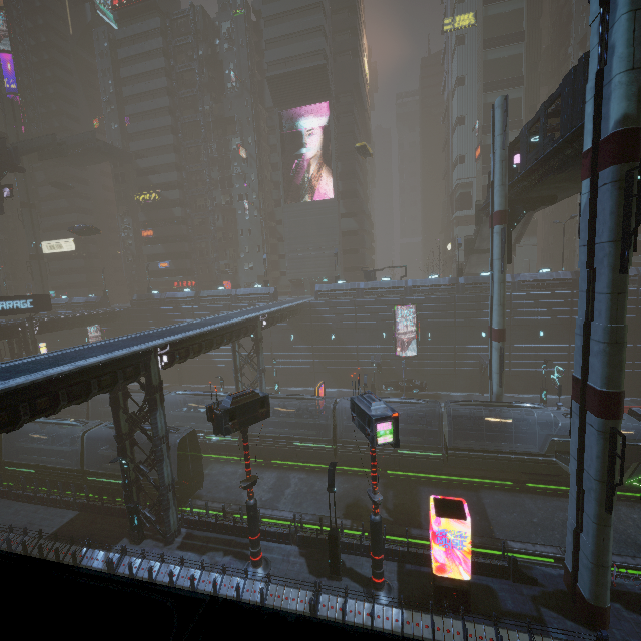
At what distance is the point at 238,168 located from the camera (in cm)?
5525

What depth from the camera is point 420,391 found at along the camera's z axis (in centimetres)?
3800

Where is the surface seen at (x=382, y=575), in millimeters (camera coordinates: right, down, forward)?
(2872, 11886, 14945)

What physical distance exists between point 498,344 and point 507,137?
15382mm

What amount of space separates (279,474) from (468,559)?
15369 mm

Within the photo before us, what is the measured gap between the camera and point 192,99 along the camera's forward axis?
183 feet

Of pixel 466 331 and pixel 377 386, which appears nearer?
pixel 466 331

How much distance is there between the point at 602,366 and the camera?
1181 cm

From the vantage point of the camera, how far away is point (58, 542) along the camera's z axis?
1848 cm

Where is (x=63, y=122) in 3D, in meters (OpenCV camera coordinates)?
(-49.75, -38.30, 62.06)

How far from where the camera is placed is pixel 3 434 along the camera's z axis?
2553cm

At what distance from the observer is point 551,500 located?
2205 cm

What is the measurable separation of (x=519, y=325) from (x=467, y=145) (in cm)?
3335

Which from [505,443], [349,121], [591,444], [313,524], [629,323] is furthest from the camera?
[349,121]

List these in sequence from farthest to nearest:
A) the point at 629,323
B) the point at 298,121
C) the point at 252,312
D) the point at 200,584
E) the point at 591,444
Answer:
1. the point at 298,121
2. the point at 629,323
3. the point at 252,312
4. the point at 200,584
5. the point at 591,444

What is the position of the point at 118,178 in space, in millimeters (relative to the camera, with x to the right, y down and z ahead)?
(-37899, -26614, 60188)

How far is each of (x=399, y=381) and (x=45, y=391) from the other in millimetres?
34873

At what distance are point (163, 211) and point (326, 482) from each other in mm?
53225

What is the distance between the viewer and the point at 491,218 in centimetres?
2527

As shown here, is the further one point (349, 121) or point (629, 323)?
point (349, 121)

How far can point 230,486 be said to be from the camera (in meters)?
25.6

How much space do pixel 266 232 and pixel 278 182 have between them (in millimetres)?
8830

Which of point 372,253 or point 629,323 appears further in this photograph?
point 372,253
